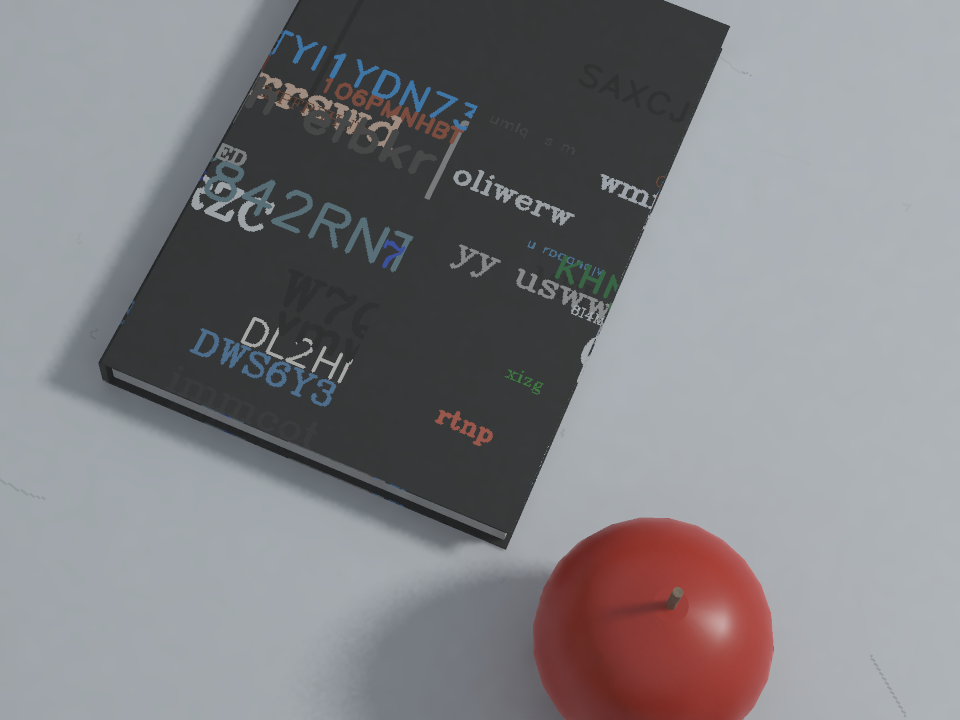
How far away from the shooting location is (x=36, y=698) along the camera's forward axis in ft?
1.64

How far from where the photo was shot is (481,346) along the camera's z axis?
0.54 m

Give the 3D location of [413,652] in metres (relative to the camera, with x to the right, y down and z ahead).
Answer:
(-0.017, 0.076, 0.513)

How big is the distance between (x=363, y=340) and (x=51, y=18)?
145 mm

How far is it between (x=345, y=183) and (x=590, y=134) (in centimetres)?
7.3

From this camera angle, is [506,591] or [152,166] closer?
[506,591]

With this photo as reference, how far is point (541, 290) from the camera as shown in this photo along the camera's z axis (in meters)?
0.55

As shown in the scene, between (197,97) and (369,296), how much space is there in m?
0.09

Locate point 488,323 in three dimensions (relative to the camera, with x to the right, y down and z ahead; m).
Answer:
(0.002, -0.010, 0.539)

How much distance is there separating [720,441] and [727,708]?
96 mm

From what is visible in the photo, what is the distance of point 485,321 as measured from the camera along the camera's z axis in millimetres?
540

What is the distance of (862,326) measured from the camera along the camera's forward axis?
563mm

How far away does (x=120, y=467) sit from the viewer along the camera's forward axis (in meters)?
0.53

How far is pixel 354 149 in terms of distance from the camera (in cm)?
55.9

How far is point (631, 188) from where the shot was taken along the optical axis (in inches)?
22.06

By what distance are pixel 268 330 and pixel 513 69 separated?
11.0 centimetres

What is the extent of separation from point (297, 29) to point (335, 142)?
0.04 m

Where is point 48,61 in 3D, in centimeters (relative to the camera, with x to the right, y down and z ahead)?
(-12.7, -8.8, 57.8)

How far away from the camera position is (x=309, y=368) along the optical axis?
0.53m
